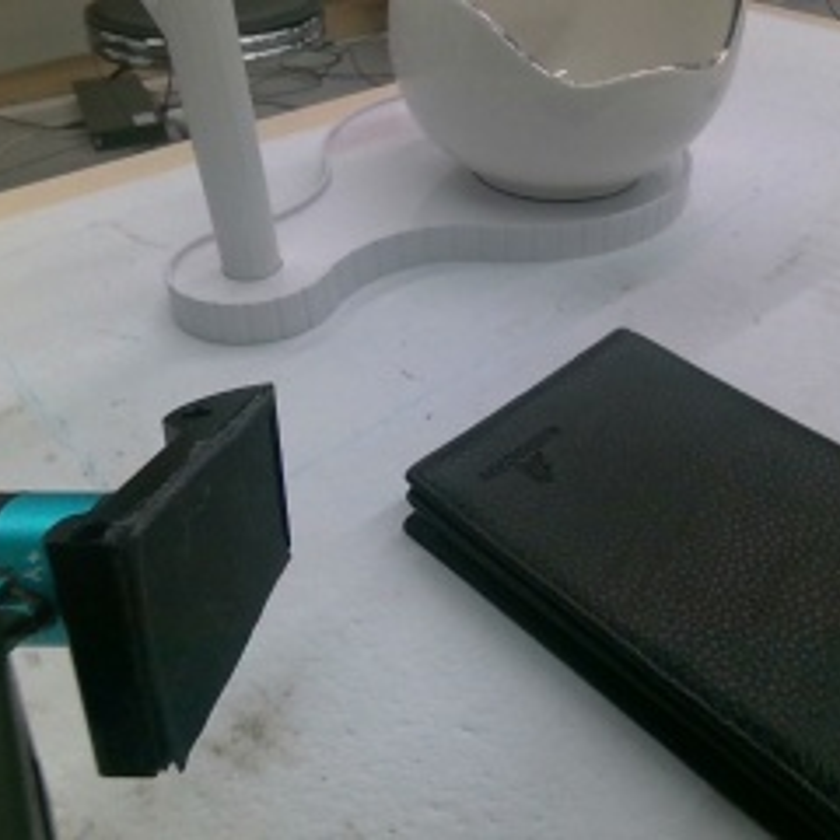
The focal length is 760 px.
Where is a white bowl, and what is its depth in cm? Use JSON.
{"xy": [561, 92], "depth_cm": 25.4}
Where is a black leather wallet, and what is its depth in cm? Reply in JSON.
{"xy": [635, 505], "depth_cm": 18.3}
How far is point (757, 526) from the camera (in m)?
0.180
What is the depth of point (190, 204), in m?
0.331
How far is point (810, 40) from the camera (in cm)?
55.4
